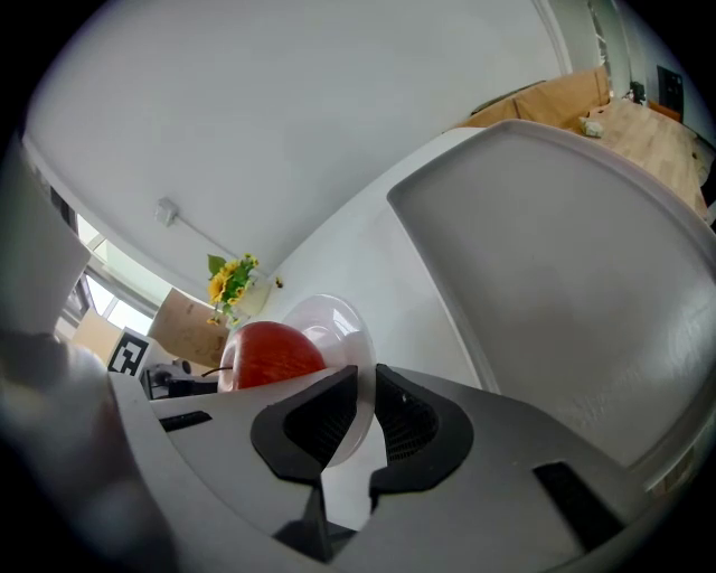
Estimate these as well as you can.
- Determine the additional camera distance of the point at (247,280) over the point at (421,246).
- 23.5 centimetres
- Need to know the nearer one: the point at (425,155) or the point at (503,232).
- the point at (503,232)
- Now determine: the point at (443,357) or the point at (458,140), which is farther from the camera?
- the point at (458,140)
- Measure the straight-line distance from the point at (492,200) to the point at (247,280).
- 53.3 centimetres
